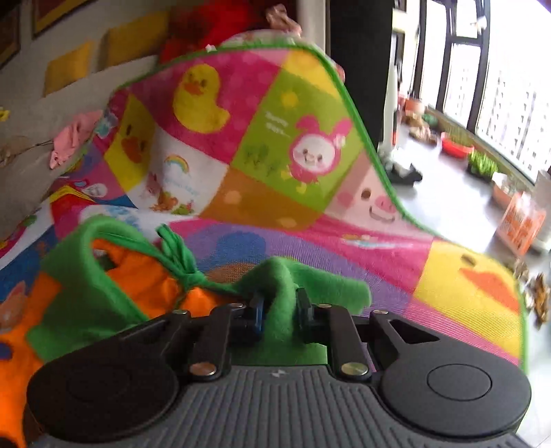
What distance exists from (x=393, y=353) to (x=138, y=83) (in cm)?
67.9

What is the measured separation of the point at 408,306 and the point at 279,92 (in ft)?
1.165

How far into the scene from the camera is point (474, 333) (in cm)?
15.4

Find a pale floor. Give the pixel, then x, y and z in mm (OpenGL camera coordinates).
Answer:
[447,203], at (1008, 178, -1294)

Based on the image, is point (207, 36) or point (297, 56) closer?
point (297, 56)

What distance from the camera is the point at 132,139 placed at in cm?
53.0

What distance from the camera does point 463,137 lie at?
6.200 feet

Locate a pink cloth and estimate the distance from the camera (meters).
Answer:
(72, 137), 0.683 meters

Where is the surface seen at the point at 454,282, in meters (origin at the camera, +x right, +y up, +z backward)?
(0.164, -0.045, -0.197)

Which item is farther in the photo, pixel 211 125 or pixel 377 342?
pixel 211 125

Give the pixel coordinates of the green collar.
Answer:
(285, 286)

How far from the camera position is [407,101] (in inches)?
99.13

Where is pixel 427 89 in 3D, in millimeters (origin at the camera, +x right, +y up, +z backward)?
(1897, 1840, -2499)

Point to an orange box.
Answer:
(519, 224)

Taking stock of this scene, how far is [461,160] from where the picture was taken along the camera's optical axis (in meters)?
1.741

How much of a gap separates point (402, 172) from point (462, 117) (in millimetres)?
1624

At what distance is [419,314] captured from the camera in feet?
0.566

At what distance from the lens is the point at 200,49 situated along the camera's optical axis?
2.177ft

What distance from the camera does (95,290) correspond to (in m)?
0.119

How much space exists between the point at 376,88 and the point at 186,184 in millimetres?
827

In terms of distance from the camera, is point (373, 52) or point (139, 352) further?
point (373, 52)

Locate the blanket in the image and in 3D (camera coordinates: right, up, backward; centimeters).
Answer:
[258, 137], at (-3.5, 16.3, -41.7)
